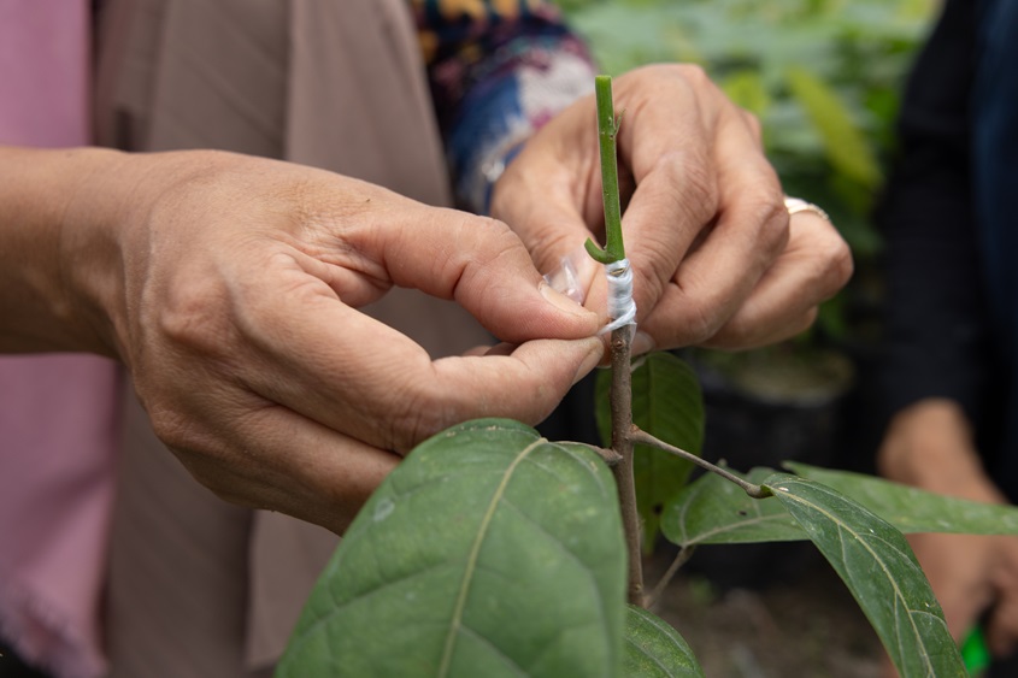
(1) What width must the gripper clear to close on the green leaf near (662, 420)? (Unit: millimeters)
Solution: 32 mm
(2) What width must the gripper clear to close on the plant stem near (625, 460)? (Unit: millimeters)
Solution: 5 mm
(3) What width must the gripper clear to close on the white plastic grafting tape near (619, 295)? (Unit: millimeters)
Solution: 6 mm
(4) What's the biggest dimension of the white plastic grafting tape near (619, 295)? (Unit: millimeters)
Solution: 17 mm
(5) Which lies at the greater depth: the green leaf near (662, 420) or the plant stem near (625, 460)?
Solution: The green leaf
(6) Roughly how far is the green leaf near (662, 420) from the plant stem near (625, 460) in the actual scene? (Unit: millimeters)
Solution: 73 mm
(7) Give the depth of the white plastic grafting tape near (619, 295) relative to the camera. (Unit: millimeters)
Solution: 332 mm
